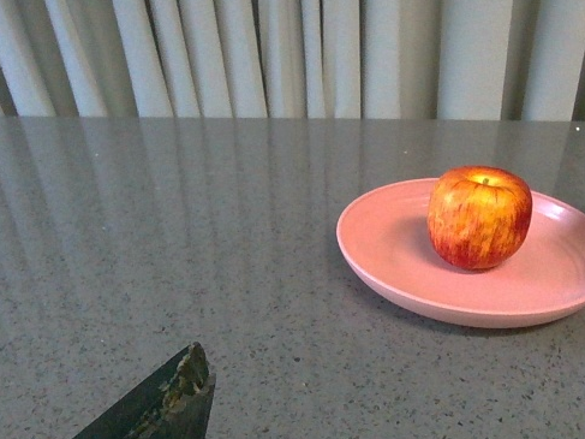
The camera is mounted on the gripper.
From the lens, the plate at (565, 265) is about 0.338 m away.
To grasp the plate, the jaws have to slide right.
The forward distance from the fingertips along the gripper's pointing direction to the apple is 0.194 m.
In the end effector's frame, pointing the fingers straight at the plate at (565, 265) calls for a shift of 0.138 m right and 0.110 m down.
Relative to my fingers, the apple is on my right.
